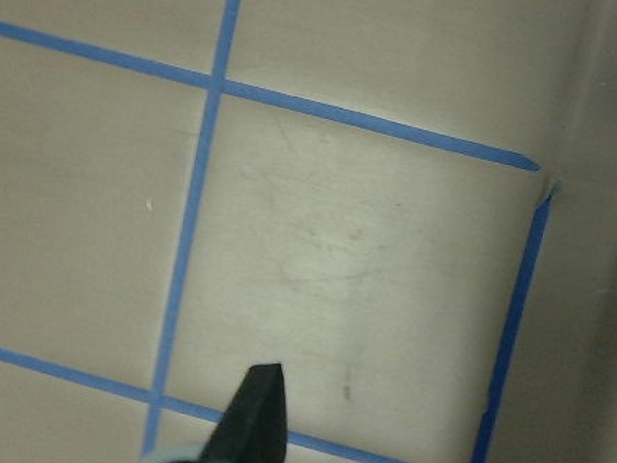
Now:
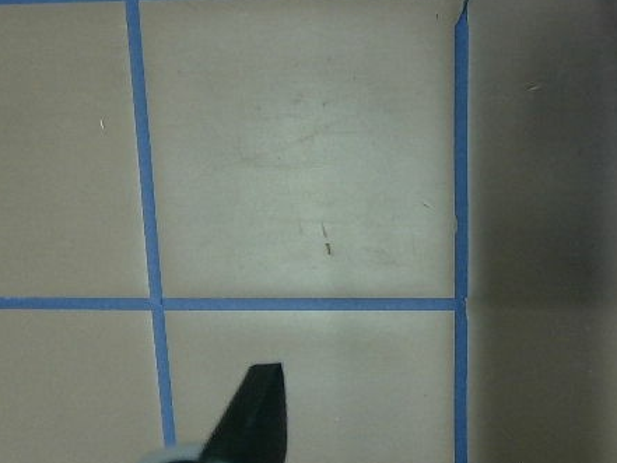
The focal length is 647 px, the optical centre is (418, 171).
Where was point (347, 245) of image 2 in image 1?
[366, 394]
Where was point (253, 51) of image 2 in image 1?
[325, 176]
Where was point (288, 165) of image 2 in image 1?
[328, 298]
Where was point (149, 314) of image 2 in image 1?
[145, 406]
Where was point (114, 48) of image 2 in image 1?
[184, 134]
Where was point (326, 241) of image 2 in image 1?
[347, 385]
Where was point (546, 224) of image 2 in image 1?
[576, 430]
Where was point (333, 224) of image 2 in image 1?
[357, 369]
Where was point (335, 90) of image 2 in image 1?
[396, 237]
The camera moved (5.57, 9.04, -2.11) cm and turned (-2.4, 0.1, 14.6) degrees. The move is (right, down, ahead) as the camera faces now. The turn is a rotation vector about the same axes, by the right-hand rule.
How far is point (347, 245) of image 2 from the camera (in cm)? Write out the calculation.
Match in image 1: (366, 394)
Lens distortion: small
Without the rotation = (366, 394) rotated by (2.4, -0.1, -14.6) degrees = (419, 370)
Shift in y = 370 - 245 = 125 px
Pixels from centre = 370 - 171 = 199 px
Depth = (focal length * move down - pixels from centre * move ahead) / shift = (647 * 9.04 - 199 * (-2.11)) / 125 = (5848.88 - (-419.89)) / 125 = 6268.77 / 125 = 50.2 cm
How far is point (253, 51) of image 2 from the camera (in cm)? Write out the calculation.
Match in image 1: (325, 176)
Lens distortion: small
Without the rotation = (325, 176) rotated by (2.4, -0.1, -14.6) degrees = (325, 173)
Shift in y = 173 - 51 = 122 px
Pixels from centre = 173 - 171 = 2 px
Depth = (focal length * move down - pixels from centre * move ahead) / shift = (647 * 9.04 - 2 * (-2.11)) / 122 = (5848.88 - (-4.22)) / 122 = 5853.1 / 122 = 48.0 cm
